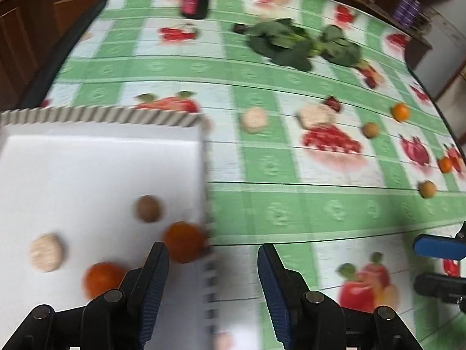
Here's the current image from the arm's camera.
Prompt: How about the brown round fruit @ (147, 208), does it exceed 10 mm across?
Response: Yep.

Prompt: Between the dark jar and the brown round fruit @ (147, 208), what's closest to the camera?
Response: The brown round fruit.

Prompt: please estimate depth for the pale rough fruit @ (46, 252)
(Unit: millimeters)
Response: Approx. 154 mm.

